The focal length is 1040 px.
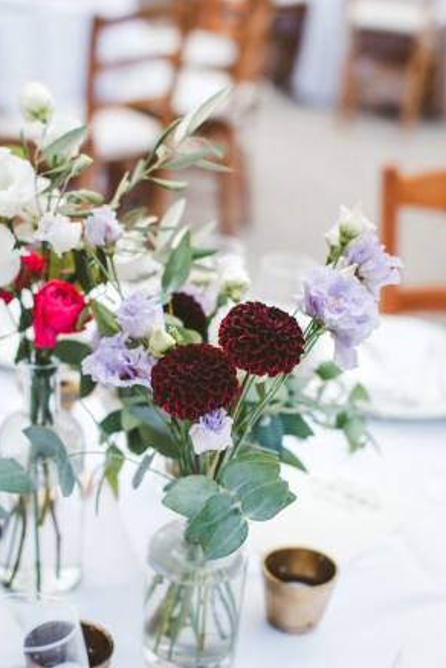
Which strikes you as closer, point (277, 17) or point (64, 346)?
point (64, 346)

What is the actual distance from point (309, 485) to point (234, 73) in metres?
2.72

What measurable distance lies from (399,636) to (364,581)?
87 millimetres

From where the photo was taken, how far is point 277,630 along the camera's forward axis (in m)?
1.01

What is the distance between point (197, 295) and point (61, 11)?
2570 mm

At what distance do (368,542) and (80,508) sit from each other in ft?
1.10

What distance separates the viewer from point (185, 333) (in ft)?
2.79

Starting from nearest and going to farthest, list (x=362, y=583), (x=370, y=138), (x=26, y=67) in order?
(x=362, y=583) → (x=26, y=67) → (x=370, y=138)

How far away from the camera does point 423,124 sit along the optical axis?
5702 mm

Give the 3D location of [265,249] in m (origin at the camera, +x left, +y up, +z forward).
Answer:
(-0.16, 0.31, 3.90)

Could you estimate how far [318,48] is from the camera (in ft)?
18.8

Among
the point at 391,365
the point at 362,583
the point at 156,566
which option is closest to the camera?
the point at 156,566

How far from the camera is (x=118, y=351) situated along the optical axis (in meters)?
0.79

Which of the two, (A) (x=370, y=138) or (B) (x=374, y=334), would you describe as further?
(A) (x=370, y=138)

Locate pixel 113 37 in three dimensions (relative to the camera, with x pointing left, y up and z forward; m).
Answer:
(0.36, 0.99, 3.51)

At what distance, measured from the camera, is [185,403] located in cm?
72

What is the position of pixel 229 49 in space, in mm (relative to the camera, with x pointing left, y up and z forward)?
(-27, 1155, 4298)

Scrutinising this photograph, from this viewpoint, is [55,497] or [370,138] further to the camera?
[370,138]

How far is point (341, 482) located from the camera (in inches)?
49.6

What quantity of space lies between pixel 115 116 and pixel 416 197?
1.81m

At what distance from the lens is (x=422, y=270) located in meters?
3.94

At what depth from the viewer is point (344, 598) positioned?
107 centimetres

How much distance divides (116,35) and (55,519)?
2795 mm
